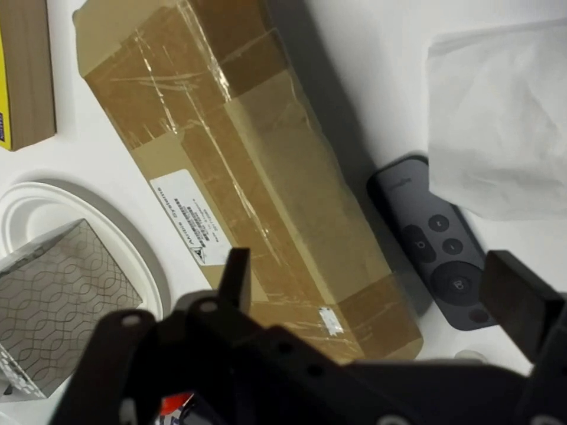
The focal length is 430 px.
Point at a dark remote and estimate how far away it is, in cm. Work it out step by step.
Pixel: (450, 260)
Edges: (412, 263), (469, 227)
Size in the image = sqrt((469 - 412)**2 + (263 - 227)**2) = 67 px
Physical size ~ 4.8 cm
Distance = focal length * physical size / size in the image = 430 * 4.8 / 67 = 30.8 cm
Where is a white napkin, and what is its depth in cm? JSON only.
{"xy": [545, 118], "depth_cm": 24.0}
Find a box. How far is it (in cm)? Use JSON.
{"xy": [279, 189], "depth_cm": 24.6}
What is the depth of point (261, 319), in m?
0.329
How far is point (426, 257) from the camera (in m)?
0.308
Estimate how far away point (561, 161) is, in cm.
24.5
